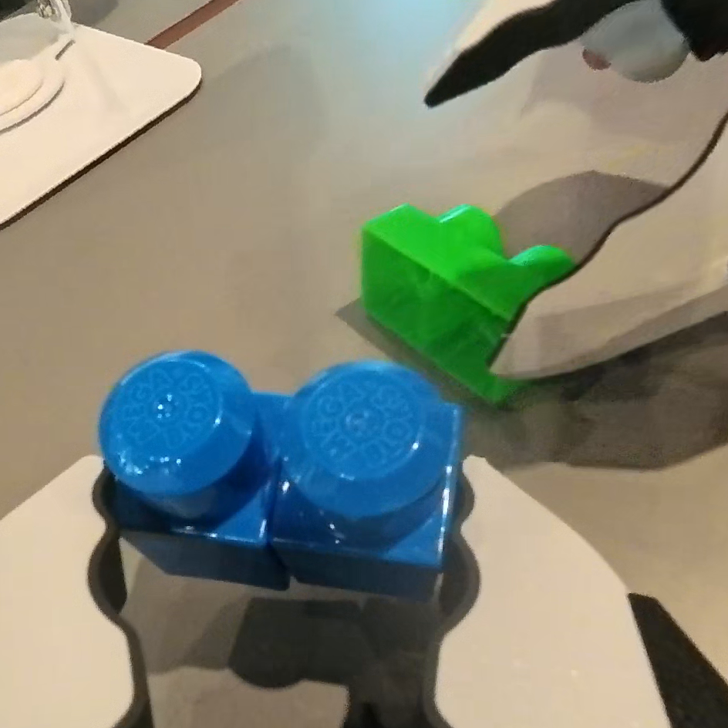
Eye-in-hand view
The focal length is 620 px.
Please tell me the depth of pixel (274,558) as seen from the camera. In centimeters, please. 10.9 cm
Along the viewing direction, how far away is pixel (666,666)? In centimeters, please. 7.7 cm
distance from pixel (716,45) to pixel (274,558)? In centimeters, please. 19.7 cm
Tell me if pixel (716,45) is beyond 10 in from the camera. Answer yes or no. no
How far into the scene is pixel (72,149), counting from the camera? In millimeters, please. 337 mm
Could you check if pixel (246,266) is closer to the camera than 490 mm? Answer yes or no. yes
